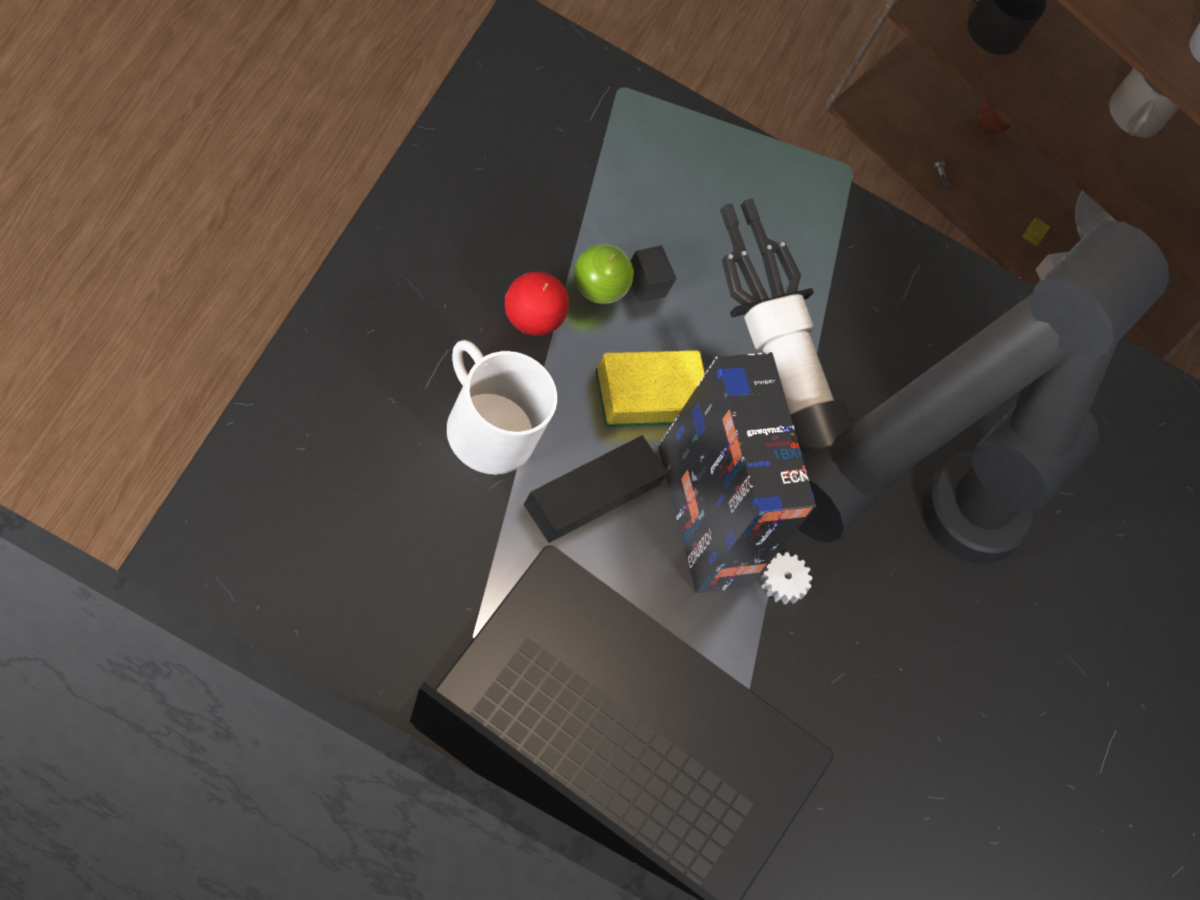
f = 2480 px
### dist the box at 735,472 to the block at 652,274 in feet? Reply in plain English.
Straight-line distance, the box at 735,472 to the block at 652,274: 1.0 ft.

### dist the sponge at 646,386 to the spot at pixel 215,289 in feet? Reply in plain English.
Straight-line distance, the sponge at 646,386 to the spot at pixel 215,289: 3.9 ft.

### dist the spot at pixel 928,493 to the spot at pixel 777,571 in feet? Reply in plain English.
Straight-line distance, the spot at pixel 928,493 to the spot at pixel 777,571: 0.6 ft.

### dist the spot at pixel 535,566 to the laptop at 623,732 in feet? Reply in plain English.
Straight-line distance, the spot at pixel 535,566 to the laptop at 623,732: 0.6 ft.

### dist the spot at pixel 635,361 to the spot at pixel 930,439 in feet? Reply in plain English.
Straight-line distance, the spot at pixel 635,361 to the spot at pixel 930,439: 1.1 ft.

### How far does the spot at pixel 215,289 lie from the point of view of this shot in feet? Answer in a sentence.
The estimated depth of the spot at pixel 215,289 from the camera is 11.4 ft.

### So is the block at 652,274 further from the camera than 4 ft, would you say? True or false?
True.

